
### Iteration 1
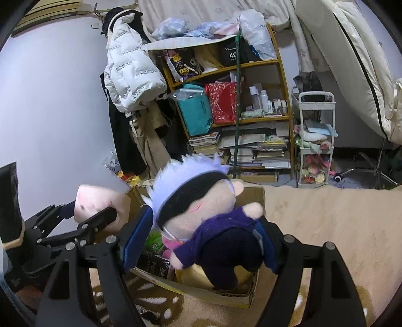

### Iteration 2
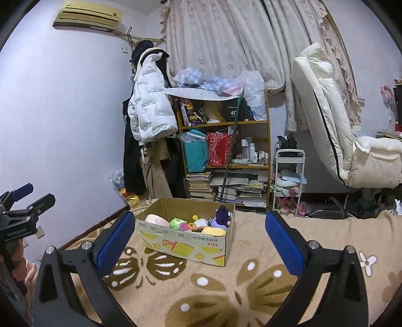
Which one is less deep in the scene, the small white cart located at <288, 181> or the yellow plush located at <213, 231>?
the yellow plush

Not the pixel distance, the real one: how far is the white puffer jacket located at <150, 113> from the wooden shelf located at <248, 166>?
0.778 m

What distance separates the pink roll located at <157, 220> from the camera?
0.396 m

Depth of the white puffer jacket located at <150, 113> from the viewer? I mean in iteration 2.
0.925 m

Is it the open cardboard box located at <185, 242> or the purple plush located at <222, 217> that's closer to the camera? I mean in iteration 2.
the open cardboard box

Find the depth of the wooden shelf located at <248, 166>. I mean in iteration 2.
1.098 m

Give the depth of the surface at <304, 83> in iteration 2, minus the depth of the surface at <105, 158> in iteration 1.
-0.477 m

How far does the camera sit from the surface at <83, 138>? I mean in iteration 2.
0.991 m

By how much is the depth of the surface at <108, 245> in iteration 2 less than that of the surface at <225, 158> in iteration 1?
0.985 m

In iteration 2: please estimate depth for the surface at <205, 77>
1.255 m

